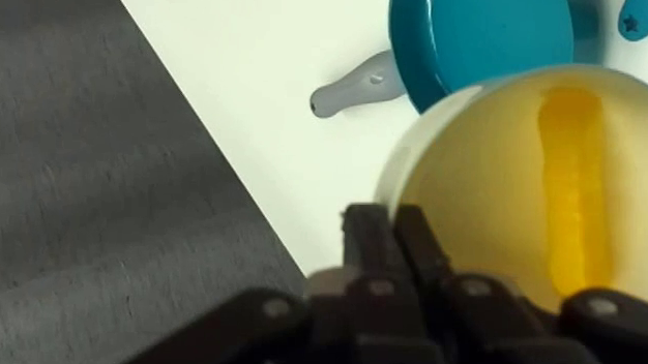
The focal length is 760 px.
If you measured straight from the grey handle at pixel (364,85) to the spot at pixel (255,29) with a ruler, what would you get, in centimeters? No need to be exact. Around 15 cm.
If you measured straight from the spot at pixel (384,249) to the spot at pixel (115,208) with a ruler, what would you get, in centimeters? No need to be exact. Around 95 cm.
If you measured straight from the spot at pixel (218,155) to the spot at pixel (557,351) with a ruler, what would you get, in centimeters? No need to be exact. Around 107 cm.
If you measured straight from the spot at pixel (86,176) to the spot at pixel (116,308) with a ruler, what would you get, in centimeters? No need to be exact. Around 21 cm.
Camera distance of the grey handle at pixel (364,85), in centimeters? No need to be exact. Around 42 cm.
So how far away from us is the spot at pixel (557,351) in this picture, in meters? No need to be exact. Around 0.11 m.
